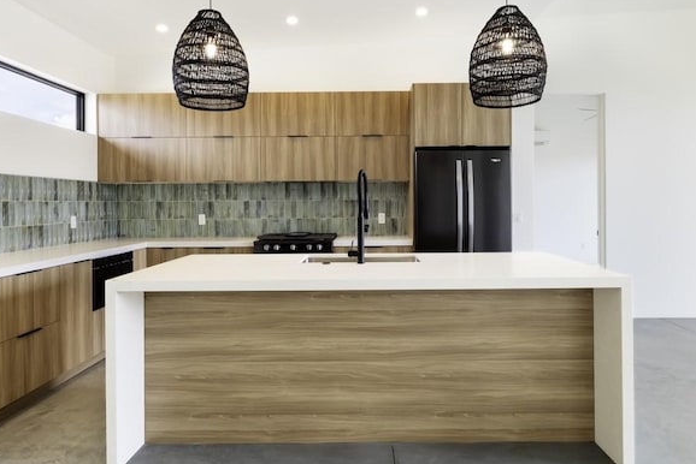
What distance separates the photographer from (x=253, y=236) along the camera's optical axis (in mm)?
5357

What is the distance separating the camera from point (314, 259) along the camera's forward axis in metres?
3.08

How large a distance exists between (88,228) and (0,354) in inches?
87.6

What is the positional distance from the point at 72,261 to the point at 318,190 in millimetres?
2484

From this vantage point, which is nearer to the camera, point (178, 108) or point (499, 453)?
point (499, 453)

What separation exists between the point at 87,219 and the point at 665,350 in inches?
206

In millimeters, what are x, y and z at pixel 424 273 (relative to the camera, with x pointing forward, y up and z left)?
(2298, -191, -352)

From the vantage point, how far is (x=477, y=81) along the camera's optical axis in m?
2.85

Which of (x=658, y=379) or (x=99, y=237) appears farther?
(x=99, y=237)

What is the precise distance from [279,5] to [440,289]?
2.97 metres

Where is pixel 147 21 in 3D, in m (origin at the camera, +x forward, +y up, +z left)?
(4.27, 1.79, 1.69)

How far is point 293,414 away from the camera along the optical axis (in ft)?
8.16

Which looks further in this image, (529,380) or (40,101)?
(40,101)

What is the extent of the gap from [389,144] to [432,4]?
4.25 feet

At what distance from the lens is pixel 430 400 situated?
247 cm

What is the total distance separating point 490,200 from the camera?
4.49m

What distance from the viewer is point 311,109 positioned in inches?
191

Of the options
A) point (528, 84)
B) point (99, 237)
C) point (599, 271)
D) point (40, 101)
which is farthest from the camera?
point (99, 237)

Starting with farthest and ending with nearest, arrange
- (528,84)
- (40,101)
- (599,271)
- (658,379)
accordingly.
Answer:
(40,101), (658,379), (528,84), (599,271)

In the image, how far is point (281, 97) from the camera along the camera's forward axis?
4.87m

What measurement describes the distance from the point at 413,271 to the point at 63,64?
3.80 m

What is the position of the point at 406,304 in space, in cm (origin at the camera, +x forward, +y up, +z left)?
(245, -36, -29)

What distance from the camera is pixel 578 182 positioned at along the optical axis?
8.89m
